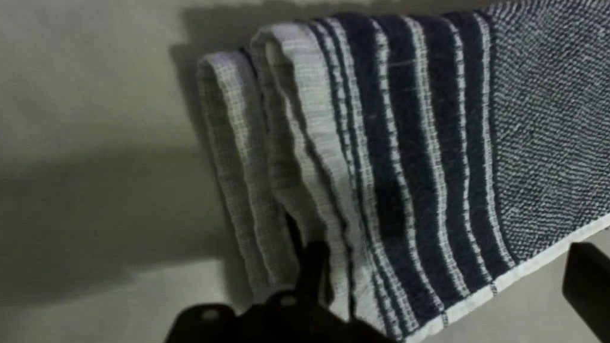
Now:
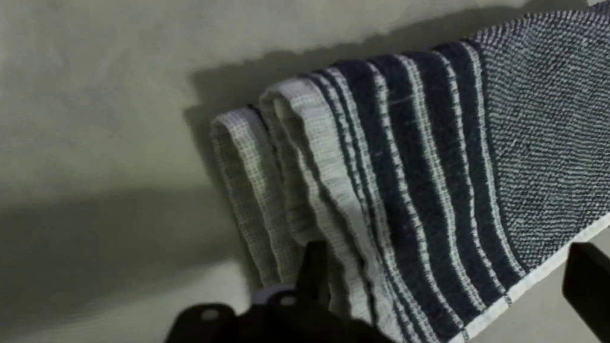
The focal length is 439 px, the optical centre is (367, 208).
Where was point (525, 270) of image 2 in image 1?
[514, 261]
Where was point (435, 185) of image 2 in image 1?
[429, 159]
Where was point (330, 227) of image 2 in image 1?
[314, 184]
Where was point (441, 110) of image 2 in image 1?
[443, 80]
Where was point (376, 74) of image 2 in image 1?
[378, 31]
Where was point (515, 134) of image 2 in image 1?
[519, 118]
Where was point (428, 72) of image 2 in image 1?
[434, 37]
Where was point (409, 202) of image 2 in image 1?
[399, 173]
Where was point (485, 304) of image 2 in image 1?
[469, 290]
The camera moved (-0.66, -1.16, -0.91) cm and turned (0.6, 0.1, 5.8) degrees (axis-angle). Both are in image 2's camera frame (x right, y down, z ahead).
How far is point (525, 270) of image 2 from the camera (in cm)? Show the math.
Match in image 1: (514, 261)
Lens distortion: small
Without the rotation = (514, 261) rotated by (-0.6, -0.1, -5.8) degrees = (518, 251)
Disparity in y = 251 - 270 = -19 px
Pixels from centre = 251 - 208 = 43 px
Depth = (focal length * move down - pixels from centre * move ahead) / disparity = (439 * (-1.16) - 43 * (-0.91)) / (-19) = (-509.24 - (-39.13)) / (-19) = -470.11 / (-19) = 24.7 cm
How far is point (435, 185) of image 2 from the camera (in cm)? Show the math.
Match in image 1: (429, 159)
Lens distortion: small
Without the rotation = (429, 159) rotated by (-0.6, -0.1, -5.8) degrees = (423, 158)
Disparity in y = 158 - 185 = -27 px
Pixels from centre = 158 - 208 = -50 px
Depth = (focal length * move down - pixels from centre * move ahead) / disparity = (439 * (-1.16) - (-50) * (-0.91)) / (-27) = (-509.24 - 45.5) / (-27) = -554.74 / (-27) = 20.5 cm
